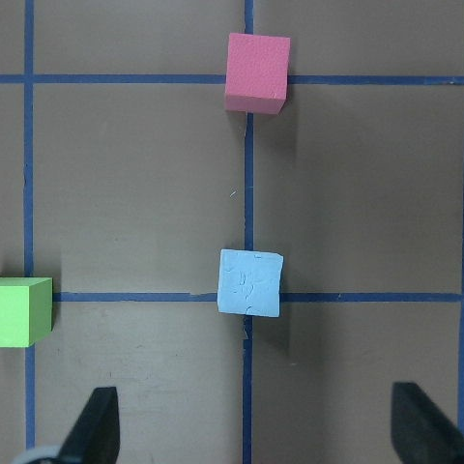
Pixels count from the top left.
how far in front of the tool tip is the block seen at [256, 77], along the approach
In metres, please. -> 0.290 m
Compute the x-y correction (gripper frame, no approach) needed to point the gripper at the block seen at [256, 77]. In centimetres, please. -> Right: 2.3 cm / up: 17.5 cm
